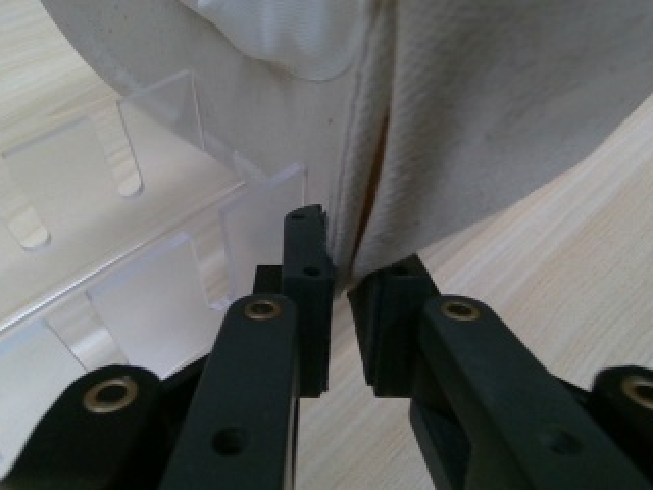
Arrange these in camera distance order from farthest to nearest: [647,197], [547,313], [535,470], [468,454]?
[647,197] > [547,313] > [468,454] > [535,470]

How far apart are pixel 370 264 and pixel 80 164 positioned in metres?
0.118

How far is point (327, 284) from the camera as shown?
0.269 ft

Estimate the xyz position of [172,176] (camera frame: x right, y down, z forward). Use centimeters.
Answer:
(-6.6, -2.9, 18.6)

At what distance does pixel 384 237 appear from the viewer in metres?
0.086

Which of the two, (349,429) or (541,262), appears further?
(541,262)

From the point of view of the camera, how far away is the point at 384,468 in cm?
14.7

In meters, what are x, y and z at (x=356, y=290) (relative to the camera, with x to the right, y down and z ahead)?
(0.006, 0.010, 0.098)

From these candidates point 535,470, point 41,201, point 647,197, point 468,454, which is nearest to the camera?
point 535,470

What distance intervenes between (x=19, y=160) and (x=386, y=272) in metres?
0.124

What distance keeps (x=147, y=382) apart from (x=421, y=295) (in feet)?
0.165

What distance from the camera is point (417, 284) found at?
0.278 feet

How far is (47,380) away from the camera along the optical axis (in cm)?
9.6

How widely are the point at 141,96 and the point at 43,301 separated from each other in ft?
0.308

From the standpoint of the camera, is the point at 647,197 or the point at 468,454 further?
the point at 647,197

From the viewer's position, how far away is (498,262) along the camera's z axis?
7.65 inches

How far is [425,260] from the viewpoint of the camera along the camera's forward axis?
0.634 ft

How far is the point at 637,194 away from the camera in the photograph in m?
0.216

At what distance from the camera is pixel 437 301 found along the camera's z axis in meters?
0.081

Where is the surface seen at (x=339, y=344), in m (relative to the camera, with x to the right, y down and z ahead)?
(0.005, 0.038, 0.171)

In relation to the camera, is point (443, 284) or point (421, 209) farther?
point (443, 284)

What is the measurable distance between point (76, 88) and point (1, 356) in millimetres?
218

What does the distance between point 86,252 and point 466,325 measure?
0.536 feet
